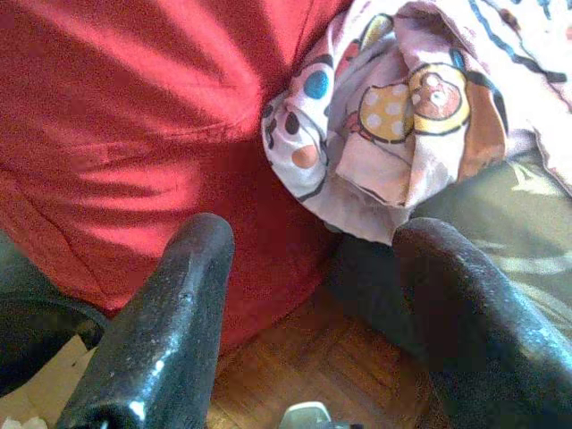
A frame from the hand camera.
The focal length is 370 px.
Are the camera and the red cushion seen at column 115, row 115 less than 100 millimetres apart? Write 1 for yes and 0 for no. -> 0
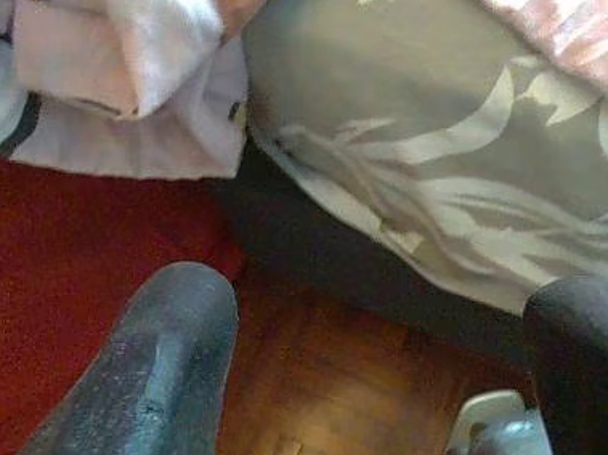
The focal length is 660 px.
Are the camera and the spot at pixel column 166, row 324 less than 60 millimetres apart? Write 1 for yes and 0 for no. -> 0
